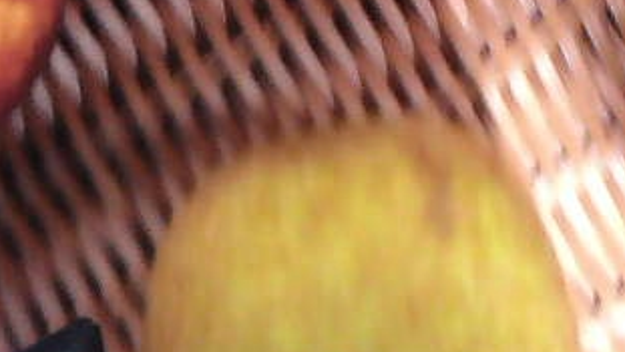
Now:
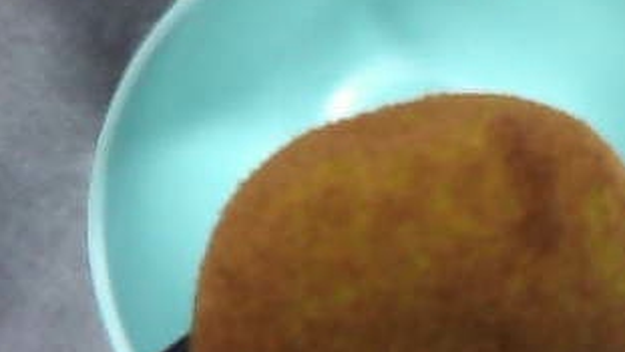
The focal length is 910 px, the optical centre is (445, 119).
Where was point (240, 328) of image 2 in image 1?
on the gripper
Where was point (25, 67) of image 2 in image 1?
out of view
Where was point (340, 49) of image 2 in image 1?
out of view
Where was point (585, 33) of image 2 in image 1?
out of view
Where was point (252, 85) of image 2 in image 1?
out of view
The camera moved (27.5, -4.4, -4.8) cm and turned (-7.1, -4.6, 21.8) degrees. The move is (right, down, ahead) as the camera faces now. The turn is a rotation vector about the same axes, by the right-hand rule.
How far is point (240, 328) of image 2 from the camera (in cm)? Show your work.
Match in image 1: it moves with the camera, so can't triangulate
Depth ≈ 8.8 cm
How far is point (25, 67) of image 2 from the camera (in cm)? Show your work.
Match in image 1: out of view, so can't triangulate
Depth ≈ 20.8 cm
